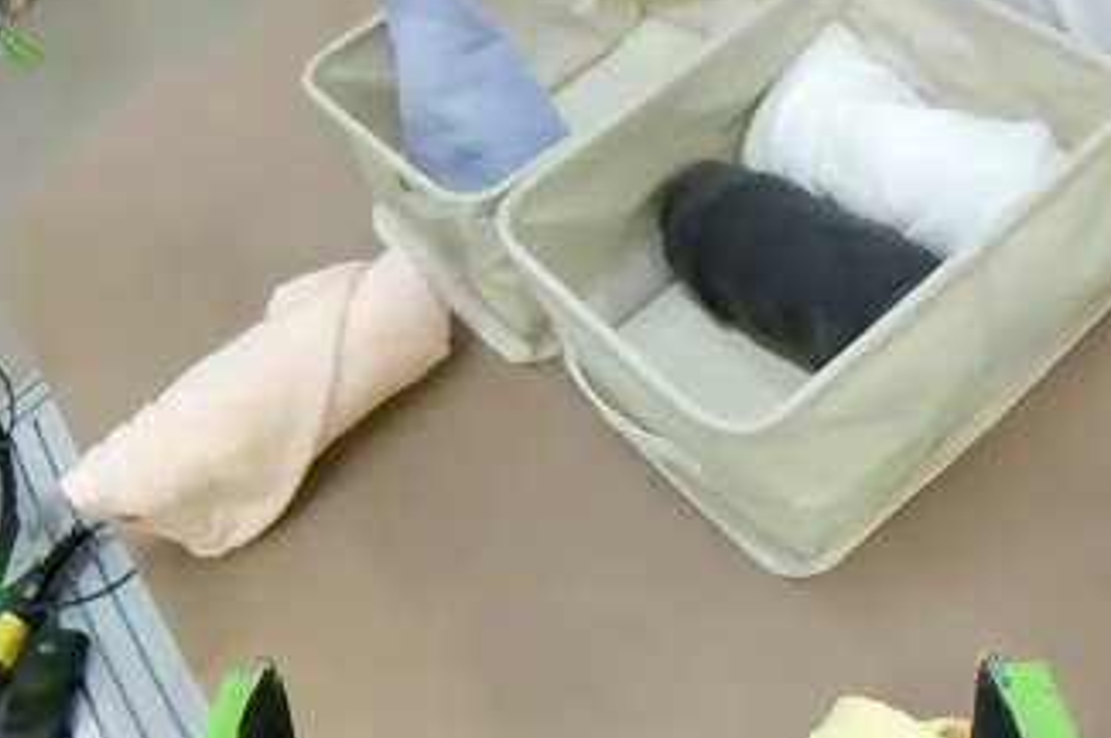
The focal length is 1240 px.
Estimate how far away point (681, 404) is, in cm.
52.6
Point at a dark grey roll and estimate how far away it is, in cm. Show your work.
Position in the image: (801, 275)
Opposite edges: (747, 334), (815, 196)
Size in the image = √((815 - 747)² + (334 - 196)²) = 154 px
True size ≈ 8.3 cm
Depth = focal length · true size / size in the image = 1240 · 8.3 / 154 = 66.8 cm
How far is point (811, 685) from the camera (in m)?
0.577
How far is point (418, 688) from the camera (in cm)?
63.3
